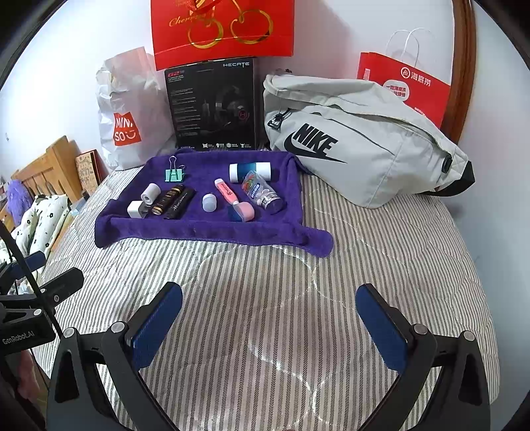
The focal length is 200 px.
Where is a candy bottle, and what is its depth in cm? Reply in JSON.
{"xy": [263, 194], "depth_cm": 30.8}
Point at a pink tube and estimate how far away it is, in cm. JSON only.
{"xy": [226, 191], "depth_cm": 34.0}
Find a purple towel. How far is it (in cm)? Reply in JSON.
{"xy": [212, 232], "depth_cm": 27.1}
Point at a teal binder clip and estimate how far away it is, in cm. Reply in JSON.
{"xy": [173, 174], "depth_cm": 38.0}
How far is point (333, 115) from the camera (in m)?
0.310
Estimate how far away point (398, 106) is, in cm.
22.9
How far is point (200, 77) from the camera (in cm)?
33.7
